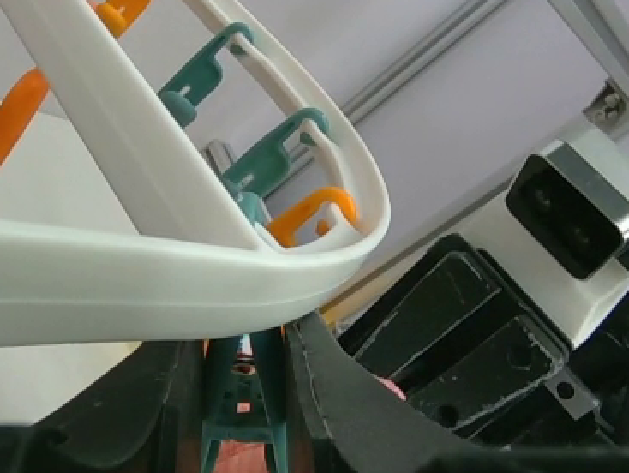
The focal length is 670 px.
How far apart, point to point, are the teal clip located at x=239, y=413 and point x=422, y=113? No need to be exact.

around 36 in

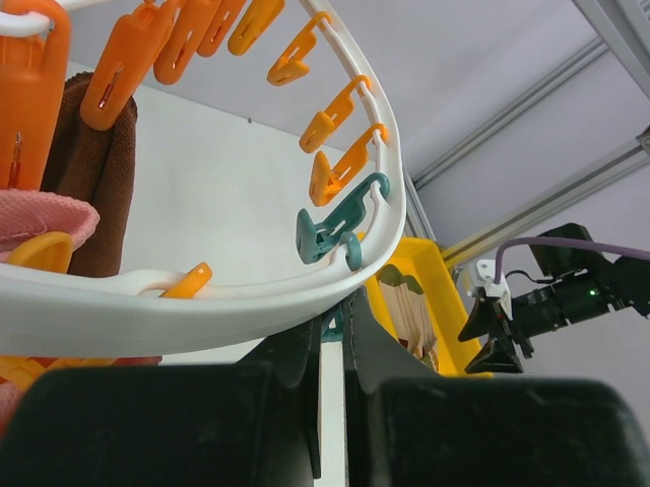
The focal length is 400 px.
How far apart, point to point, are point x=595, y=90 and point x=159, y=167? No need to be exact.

around 33 in

